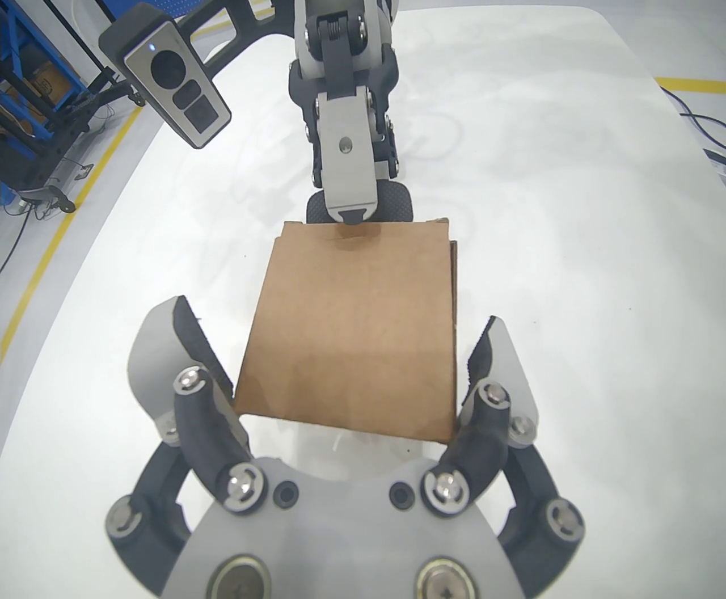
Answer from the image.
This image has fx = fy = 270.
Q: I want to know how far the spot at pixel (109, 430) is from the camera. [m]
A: 0.190 m
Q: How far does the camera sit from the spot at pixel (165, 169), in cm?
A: 30.8 cm
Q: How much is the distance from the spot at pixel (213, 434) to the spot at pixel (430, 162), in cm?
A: 26.3 cm
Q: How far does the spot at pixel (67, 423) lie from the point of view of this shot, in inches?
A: 7.8 in
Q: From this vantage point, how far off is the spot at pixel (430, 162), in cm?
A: 24.3 cm
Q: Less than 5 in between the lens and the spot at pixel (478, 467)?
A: yes
